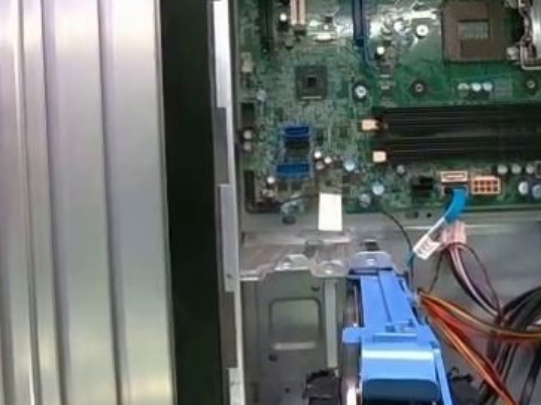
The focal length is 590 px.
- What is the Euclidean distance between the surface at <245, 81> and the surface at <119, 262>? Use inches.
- Approximately 6.1 inches
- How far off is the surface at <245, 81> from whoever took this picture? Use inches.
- Approximately 15.5 inches
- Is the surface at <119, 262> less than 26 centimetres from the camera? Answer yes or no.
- No
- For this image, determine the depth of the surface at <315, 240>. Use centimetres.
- Approximately 37.7 centimetres
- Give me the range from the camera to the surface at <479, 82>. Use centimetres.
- Approximately 37.5 centimetres
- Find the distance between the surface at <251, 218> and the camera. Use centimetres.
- Approximately 40.0 centimetres
